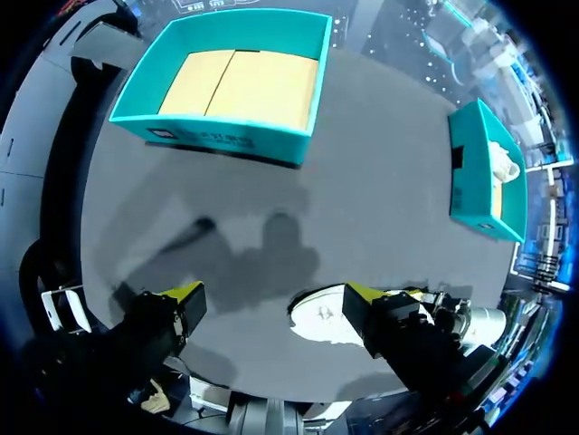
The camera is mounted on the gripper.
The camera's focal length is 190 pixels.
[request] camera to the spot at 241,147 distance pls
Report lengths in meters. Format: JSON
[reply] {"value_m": 0.308}
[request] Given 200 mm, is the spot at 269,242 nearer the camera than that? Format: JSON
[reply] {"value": false}
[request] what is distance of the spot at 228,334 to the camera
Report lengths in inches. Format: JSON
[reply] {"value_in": 14.0}
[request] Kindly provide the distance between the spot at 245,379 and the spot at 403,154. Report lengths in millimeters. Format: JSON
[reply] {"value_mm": 668}
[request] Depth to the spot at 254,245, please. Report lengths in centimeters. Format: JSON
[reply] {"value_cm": 35.2}
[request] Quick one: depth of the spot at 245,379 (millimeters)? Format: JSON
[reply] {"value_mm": 359}
